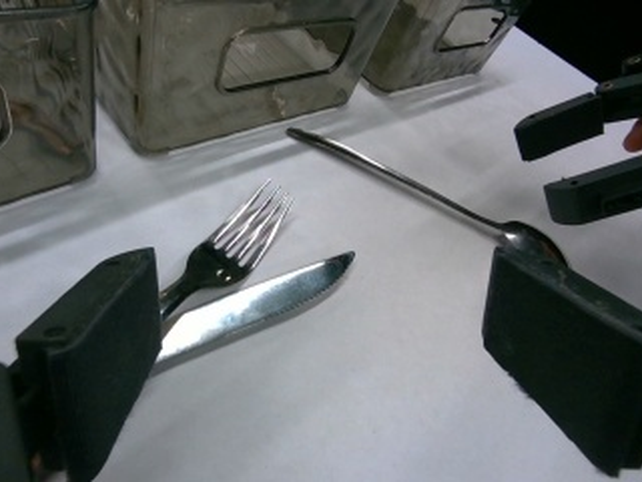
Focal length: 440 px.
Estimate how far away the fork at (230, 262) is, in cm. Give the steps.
True span ≈ 2.5 cm
Edges: (206, 237), (245, 278)
Span in pixels = √((245 − 206)² + (278 − 237)²) = 57 px
Depth = focal length × true span ÷ span in pixels = 440 × 2.5 ÷ 57 = 19.3 cm
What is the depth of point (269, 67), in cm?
21.0
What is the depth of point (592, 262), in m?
0.265
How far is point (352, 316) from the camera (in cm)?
18.8
